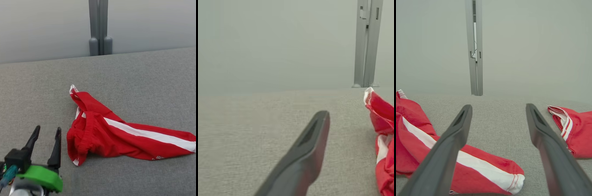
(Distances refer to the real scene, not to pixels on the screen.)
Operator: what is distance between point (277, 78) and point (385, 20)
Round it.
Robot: 16 inches
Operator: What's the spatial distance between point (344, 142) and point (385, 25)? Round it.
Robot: 21 inches
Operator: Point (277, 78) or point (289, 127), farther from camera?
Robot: Point (277, 78)
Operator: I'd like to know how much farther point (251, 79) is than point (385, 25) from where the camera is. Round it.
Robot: 5 inches
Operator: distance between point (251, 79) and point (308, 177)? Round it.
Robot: 29 inches
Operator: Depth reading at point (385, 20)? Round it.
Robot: 26 inches
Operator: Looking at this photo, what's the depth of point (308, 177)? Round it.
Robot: 3 inches
